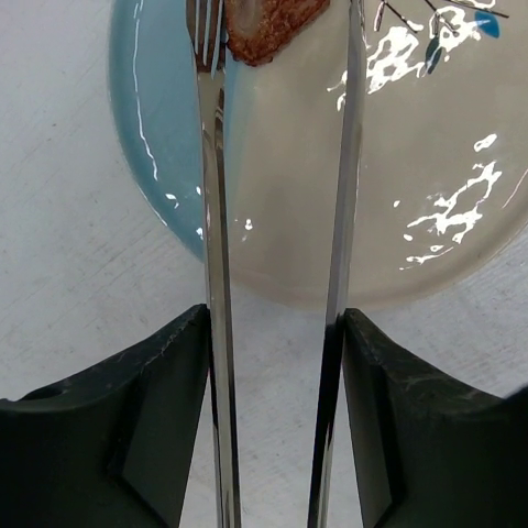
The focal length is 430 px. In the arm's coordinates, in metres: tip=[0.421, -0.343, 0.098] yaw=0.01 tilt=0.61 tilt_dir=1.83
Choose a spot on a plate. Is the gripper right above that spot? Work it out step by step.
Plate: pixel (479, 101)
Going straight down, the gripper lands at: (307, 258)
Gap right in the image ≈ 0.073 m
Gap up in the image ≈ 0.073 m
Image right, in the arm's axes = (cos(yaw), sin(yaw)) = (cos(0.01), sin(0.01)) = (1.000, 0.010)
Image up, in the arm's axes = (-sin(yaw), cos(yaw)) = (-0.010, 1.000)
Move = gap right × image right + gap up × image up = 0.073 × (1.000, 0.010) + 0.073 × (-0.010, 1.000) = (0.072, 0.074) m
Target = tip + move = (0.421, -0.343) + (0.072, 0.074) = (0.493, -0.269) m
Length of the move = √(0.072² + 0.074²) = 0.103 m
Lined up (within 0.02 m)? 0.103 ≥ 0.02, so no
